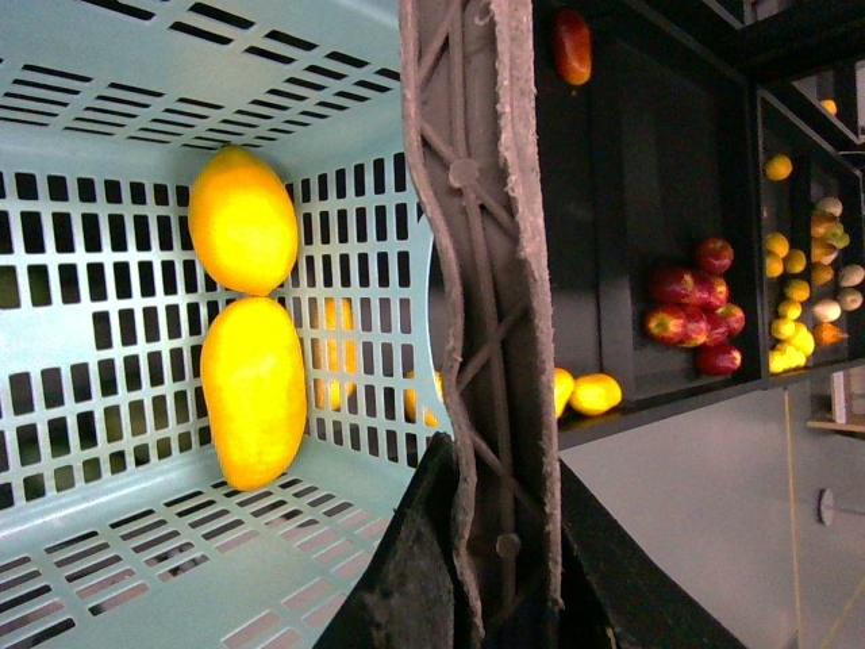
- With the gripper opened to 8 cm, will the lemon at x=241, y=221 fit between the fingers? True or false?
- True
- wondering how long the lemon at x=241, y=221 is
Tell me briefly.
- 8.1 cm.
